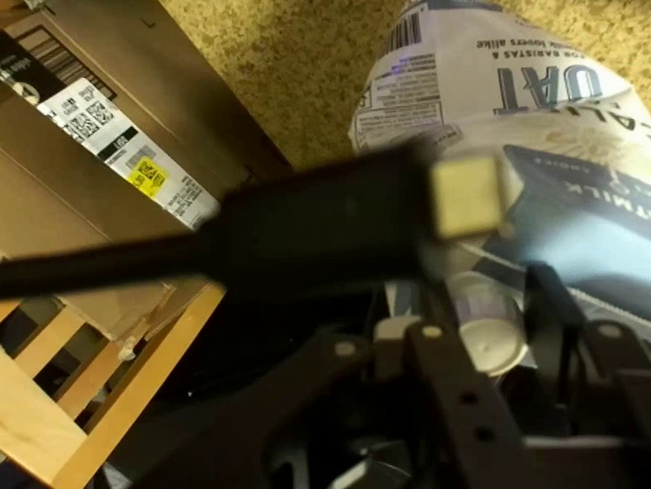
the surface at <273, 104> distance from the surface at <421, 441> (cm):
45
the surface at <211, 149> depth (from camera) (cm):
58
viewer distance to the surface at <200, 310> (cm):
81
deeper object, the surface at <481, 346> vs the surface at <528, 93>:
surface at <528, 93>
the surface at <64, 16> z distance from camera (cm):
53
